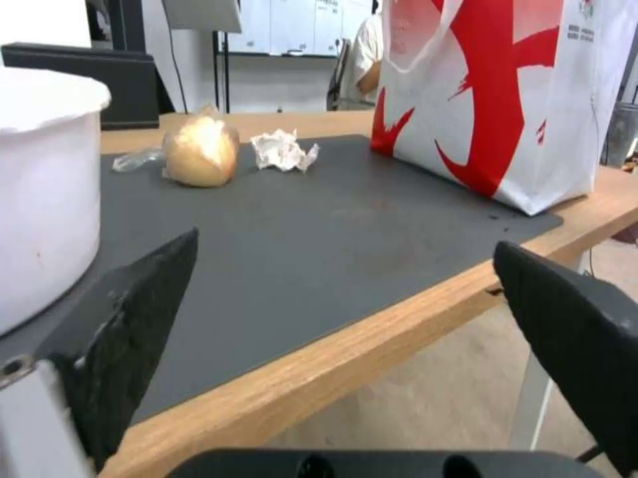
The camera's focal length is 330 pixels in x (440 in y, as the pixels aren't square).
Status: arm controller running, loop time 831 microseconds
Kindly provide the distance between point (526, 192) and point (318, 68). Give it in inches. Return JSON.
=> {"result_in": 126.0}
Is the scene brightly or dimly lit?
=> The scene is brightly lit, with some pale areas looking washed out.
I'd like the distance from the camera to the spot at (40, 192). Give it in inches. Return JSON.
=> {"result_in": 6.9}
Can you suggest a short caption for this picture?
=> Gripper's view of a cluttered tabletop
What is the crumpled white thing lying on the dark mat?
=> A crumpled piece of paper or tissue
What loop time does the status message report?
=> The status message reports a loop time of 831 microseconds.
